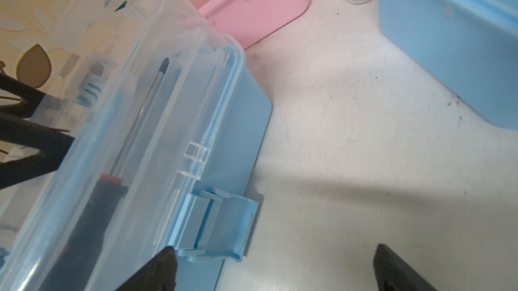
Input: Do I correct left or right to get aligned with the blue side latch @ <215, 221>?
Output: left
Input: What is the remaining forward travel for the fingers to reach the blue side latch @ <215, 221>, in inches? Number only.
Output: 1.9
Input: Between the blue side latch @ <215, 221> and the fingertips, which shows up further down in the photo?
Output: the fingertips
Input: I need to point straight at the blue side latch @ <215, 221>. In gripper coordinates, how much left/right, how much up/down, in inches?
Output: left 1.6 and down 1.1
